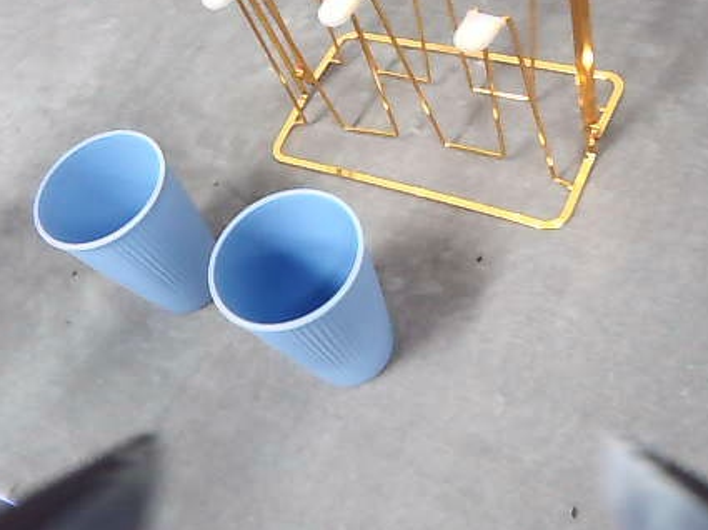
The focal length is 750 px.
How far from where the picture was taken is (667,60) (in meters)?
0.50

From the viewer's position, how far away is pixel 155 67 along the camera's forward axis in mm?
654

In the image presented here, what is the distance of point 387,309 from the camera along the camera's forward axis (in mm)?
470

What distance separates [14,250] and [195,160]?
154mm

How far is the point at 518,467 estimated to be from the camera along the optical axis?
0.40 meters

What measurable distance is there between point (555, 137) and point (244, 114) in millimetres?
242

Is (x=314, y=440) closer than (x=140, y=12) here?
Yes

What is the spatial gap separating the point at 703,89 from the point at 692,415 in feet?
0.72

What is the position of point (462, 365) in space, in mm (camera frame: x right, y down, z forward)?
(63, 59, 434)

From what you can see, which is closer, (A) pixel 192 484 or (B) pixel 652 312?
(B) pixel 652 312

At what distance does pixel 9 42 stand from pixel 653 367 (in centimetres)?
63.8

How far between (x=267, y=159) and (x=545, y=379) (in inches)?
10.58

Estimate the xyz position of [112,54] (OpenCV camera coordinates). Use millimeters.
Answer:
(-208, -181, 678)

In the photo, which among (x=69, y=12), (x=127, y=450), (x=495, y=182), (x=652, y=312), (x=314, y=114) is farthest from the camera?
(x=69, y=12)

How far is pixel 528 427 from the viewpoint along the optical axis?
0.40 metres

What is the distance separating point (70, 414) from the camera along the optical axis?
0.50 m

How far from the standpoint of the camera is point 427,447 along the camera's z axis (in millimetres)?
416

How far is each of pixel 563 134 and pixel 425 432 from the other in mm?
219

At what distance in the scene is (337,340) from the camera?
38.7 cm

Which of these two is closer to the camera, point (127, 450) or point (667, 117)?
point (127, 450)

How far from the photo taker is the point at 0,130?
2.193ft

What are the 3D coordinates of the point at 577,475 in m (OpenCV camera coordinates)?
(0.117, 0.111, 0.383)

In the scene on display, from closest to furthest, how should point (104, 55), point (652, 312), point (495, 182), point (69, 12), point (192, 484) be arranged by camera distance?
point (652, 312)
point (192, 484)
point (495, 182)
point (104, 55)
point (69, 12)
